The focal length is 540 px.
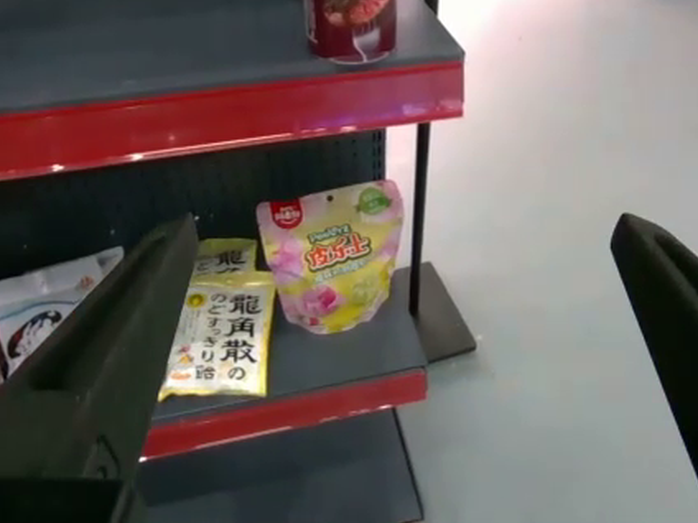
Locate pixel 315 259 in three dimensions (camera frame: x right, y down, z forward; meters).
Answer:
(-0.039, -0.002, 0.652)

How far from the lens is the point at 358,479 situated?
3.329ft

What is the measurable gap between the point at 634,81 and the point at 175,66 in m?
2.207

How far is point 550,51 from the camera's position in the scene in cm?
223.3

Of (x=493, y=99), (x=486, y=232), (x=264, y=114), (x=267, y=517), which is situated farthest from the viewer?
(x=493, y=99)

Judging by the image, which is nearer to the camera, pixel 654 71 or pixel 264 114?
pixel 264 114

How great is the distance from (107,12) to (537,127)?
1.701 m

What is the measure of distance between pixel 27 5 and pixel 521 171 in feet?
4.965

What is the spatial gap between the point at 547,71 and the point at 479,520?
1.756 m

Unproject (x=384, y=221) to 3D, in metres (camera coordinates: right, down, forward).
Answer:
(0.044, -0.047, 0.645)

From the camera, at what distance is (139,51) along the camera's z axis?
1.321ft

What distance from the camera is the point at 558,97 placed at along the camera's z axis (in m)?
2.016

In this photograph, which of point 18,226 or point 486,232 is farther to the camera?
point 486,232

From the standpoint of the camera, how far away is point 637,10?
2.508m

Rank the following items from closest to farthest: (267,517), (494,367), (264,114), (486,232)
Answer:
(264,114) → (267,517) → (494,367) → (486,232)

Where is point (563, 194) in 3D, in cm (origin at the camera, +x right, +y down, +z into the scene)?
(67.3, -20.7, 167.0)

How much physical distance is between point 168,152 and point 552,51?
7.391 feet

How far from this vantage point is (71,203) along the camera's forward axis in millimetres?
761

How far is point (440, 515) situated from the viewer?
1.039 metres

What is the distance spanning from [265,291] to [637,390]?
93.2 cm

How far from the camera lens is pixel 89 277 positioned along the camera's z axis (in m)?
0.743

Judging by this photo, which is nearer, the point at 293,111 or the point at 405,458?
the point at 293,111

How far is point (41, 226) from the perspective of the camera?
0.779 metres
